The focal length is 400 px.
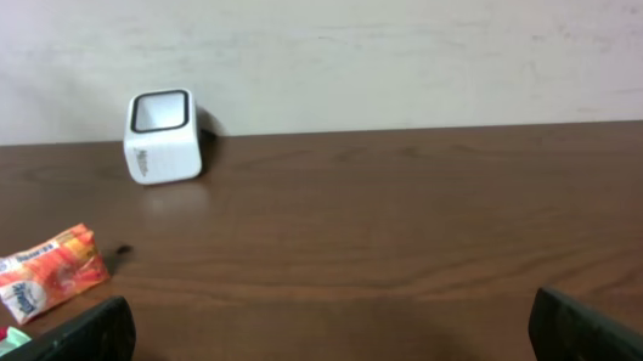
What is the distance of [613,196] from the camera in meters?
0.412

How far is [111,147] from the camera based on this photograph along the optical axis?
0.607 metres

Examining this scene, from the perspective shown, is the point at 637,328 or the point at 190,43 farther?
the point at 190,43

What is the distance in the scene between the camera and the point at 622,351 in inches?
2.63

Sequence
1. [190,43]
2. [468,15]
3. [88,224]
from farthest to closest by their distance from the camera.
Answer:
1. [190,43]
2. [468,15]
3. [88,224]

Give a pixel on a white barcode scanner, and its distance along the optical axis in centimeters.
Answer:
(162,135), 47.5 centimeters

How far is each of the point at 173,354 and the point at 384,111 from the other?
428mm

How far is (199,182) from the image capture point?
495 mm

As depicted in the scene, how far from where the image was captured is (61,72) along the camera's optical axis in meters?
0.575

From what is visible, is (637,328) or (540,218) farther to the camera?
(540,218)

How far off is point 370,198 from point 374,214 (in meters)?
0.030

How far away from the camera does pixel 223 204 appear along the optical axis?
446 millimetres

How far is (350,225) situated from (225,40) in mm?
321

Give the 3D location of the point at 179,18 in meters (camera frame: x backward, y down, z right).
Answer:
(-0.531, -0.217, -0.191)

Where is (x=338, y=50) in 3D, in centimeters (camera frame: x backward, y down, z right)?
(-54.2, -17.8, 2.3)

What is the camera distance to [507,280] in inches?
12.55

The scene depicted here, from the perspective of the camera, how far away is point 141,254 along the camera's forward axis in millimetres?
378

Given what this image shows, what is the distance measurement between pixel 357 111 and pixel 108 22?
1.197 ft
